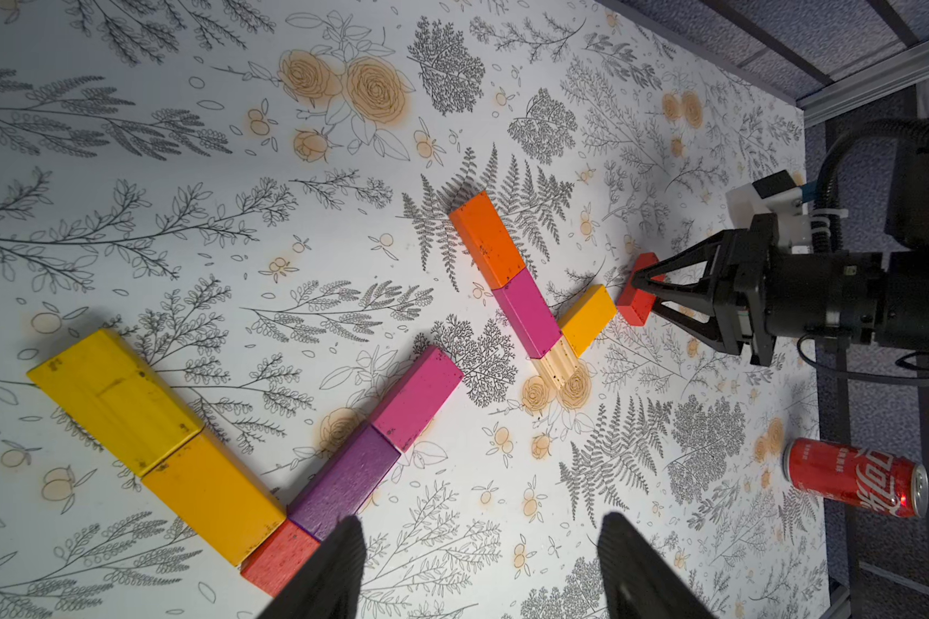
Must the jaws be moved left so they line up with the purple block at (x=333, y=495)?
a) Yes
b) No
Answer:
a
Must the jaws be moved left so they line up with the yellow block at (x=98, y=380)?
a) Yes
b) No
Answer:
a
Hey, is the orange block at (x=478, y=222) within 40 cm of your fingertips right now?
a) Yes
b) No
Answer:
a
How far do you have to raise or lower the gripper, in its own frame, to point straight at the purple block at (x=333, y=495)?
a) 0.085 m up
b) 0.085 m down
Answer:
b
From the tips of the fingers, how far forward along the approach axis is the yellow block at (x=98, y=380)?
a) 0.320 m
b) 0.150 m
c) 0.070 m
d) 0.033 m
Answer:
c
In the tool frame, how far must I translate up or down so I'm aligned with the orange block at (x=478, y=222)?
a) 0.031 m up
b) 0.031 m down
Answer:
a
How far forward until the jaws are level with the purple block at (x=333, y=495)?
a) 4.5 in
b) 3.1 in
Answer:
b
